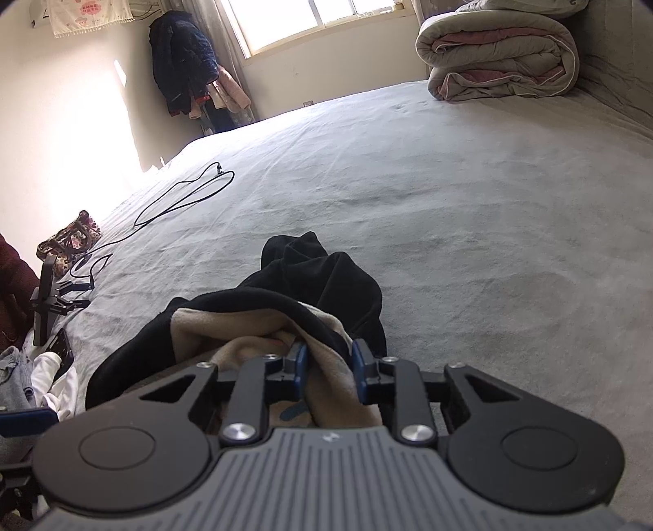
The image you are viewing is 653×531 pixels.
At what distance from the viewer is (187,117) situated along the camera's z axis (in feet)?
7.435

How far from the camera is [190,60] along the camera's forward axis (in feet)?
5.672

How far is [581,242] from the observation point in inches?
8.75

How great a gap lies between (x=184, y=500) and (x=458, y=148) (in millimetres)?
538

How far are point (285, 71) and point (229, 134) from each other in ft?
3.753

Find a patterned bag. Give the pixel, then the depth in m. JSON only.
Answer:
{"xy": [69, 241], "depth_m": 0.791}

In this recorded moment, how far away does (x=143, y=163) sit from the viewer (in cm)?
190.7

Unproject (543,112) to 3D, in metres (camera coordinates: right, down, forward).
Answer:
(0.487, -0.358, 0.486)

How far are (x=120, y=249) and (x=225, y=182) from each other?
332mm

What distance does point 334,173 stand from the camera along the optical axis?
1.711 feet

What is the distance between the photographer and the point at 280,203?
496 millimetres

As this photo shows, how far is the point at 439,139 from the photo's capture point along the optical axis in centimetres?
50.4

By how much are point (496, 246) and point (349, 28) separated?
2.346 metres

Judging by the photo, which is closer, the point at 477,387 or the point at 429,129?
the point at 477,387

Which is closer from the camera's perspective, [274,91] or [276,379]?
[276,379]

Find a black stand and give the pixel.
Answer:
(49, 302)

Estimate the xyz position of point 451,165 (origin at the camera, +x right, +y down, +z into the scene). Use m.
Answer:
(0.186, -0.160, 0.413)

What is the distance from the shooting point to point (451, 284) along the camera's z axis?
0.821ft

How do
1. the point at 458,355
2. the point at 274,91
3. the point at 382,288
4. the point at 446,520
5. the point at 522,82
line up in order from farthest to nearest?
the point at 274,91 > the point at 522,82 > the point at 382,288 > the point at 458,355 > the point at 446,520
